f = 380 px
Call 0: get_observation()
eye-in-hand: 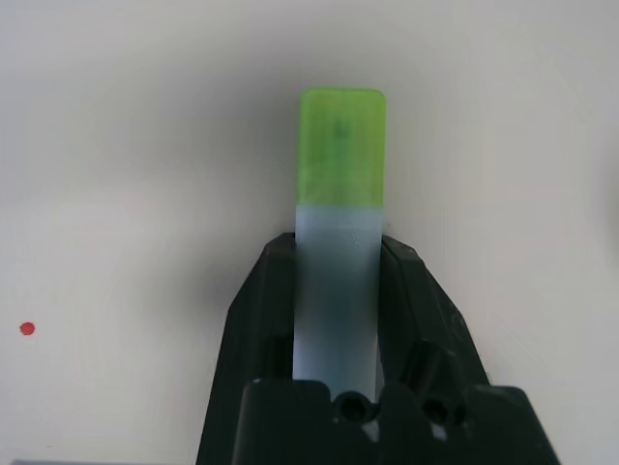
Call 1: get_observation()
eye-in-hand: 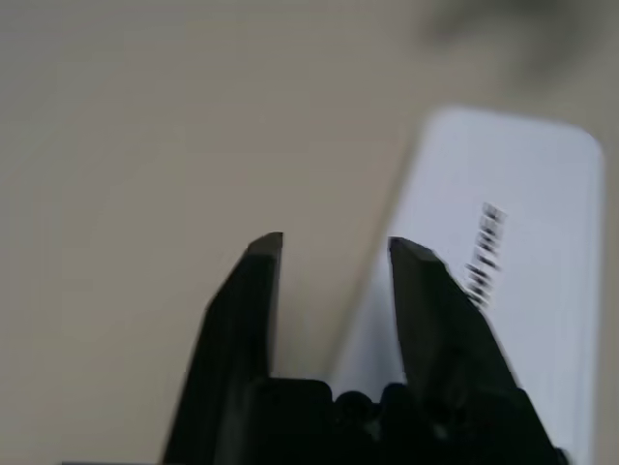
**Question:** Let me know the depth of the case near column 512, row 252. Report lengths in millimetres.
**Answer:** 175 millimeters

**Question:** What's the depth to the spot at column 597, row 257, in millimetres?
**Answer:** 171 millimeters

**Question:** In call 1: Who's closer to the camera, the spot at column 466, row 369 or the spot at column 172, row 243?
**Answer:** the spot at column 466, row 369

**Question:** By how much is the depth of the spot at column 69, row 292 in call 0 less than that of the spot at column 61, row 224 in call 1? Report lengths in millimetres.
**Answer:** 103 millimeters

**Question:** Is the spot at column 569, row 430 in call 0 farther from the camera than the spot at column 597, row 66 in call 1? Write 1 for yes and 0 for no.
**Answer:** 0

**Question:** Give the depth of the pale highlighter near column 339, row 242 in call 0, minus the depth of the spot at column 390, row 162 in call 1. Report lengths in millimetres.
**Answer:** -108 millimeters

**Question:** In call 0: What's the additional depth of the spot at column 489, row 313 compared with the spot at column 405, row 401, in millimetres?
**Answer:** 54 millimeters

